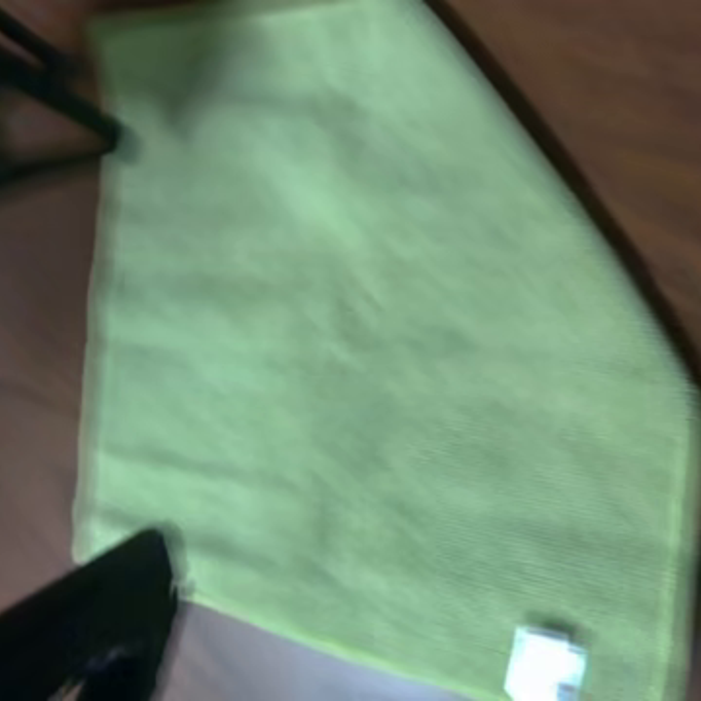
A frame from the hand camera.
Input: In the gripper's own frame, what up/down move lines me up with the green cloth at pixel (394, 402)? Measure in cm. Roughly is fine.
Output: 7 cm down.
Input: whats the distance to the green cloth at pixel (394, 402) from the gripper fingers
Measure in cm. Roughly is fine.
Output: 19 cm.
